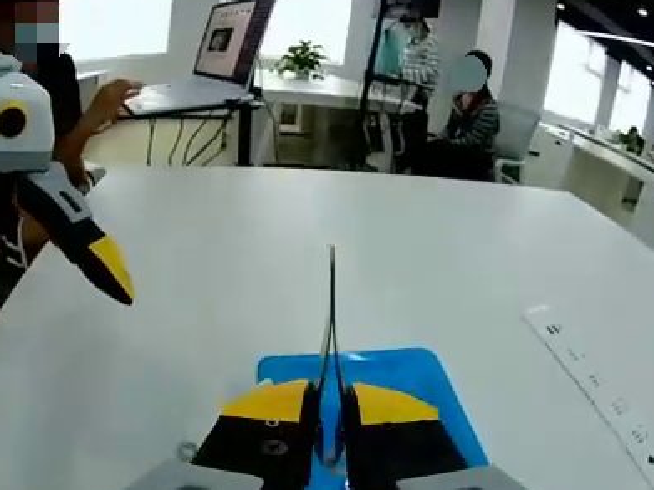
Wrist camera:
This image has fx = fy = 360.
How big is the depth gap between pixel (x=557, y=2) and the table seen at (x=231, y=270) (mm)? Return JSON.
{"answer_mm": 2693}
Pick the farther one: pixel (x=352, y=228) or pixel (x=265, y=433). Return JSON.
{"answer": "pixel (x=352, y=228)"}
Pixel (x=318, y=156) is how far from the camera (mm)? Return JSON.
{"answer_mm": 2917}
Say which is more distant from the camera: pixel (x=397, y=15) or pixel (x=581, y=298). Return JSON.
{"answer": "pixel (x=397, y=15)"}
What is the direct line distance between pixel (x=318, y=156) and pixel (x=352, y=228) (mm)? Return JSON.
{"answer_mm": 2530}
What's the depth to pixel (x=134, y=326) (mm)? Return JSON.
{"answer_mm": 276}
